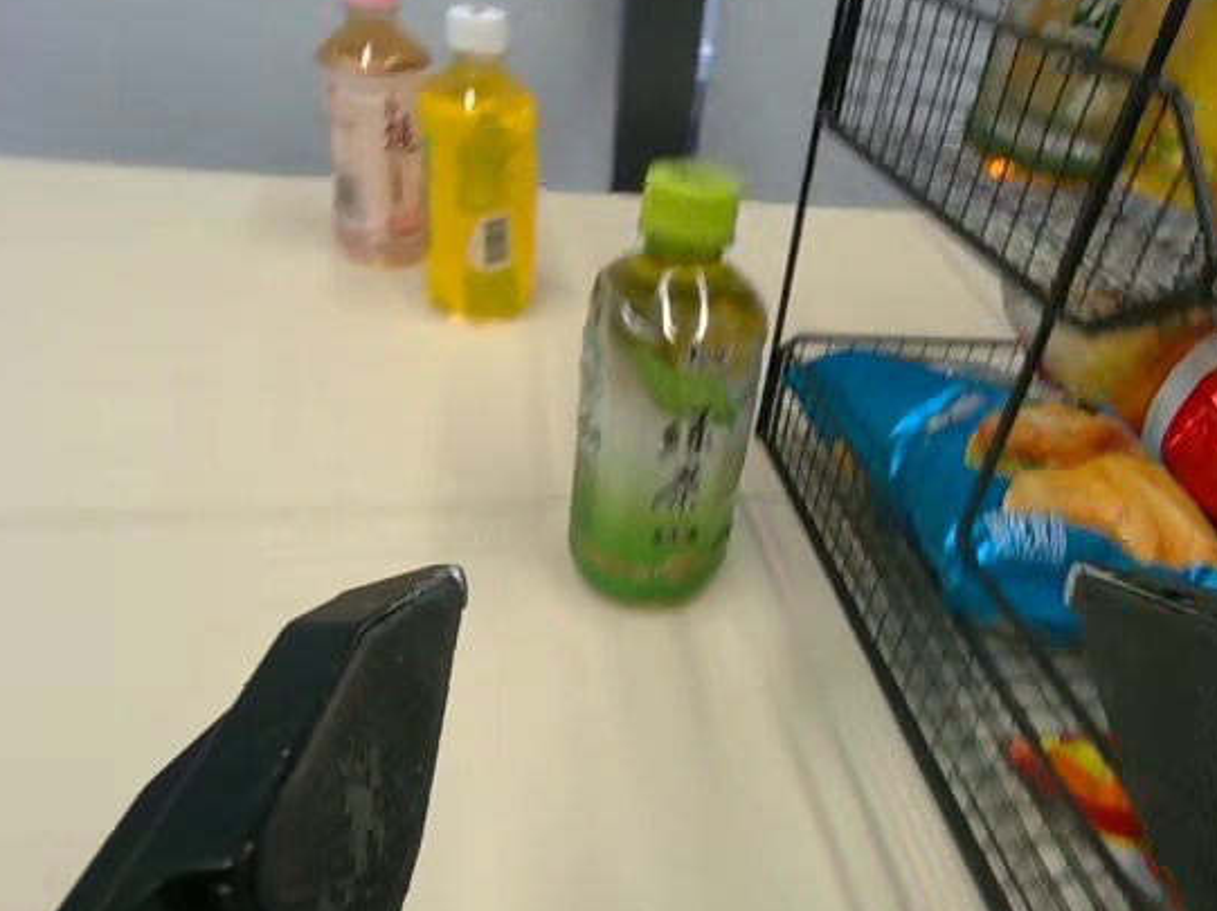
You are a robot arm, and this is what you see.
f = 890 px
[request] If the photo were rotated 180 degrees, would the green-capped bottle located at (673, 347) be to the right or left of the yellow bottle located at (478, 111)?
[A] left
[B] right
[reply] A
[request] Would nudging the green cap located at (693, 196) leftward in the camera's view give it more room from the yellow bottle located at (478, 111)?
[A] no
[B] yes
[reply] A
[request] If you slide a card upward over the picture from the bottom, which of the green-capped bottle located at (673, 347) or the green cap located at (693, 196) disappears sooner?
[A] the green-capped bottle
[B] the green cap
[reply] A
[request] When resizing the outline of the green-capped bottle located at (673, 347) to match the green cap located at (693, 196), would a scale factor below 1 be an error?
[A] yes
[B] no
[reply] B
[request] If the robot must push one through a tight opening, which is the safer choice, the green cap located at (693, 196) or the green-capped bottle located at (673, 347)?
[A] the green-capped bottle
[B] the green cap
[reply] B
